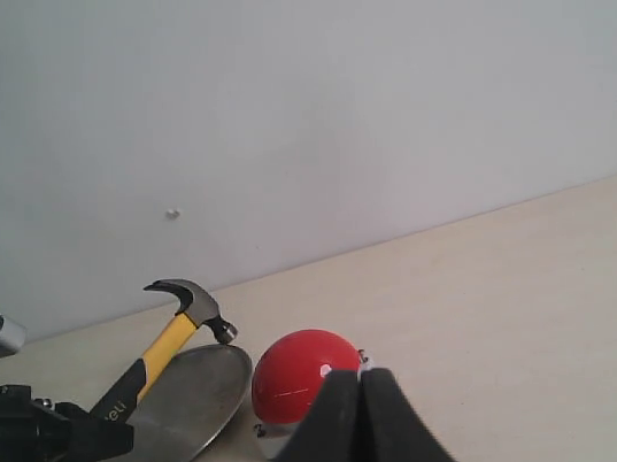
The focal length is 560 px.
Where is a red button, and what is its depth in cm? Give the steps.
Pixel: (298, 374)
Edge pixels: (256, 417), (338, 335)
Size in the image = sqrt((338 - 256)^2 + (417 - 335)^2) = 116 px
Physical size: about 9.0 cm
Depth = focal length * physical size / size in the image = 560 * 9.0 / 116 = 43.4 cm
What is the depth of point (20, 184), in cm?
76.1
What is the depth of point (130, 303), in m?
0.851
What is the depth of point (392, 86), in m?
0.622
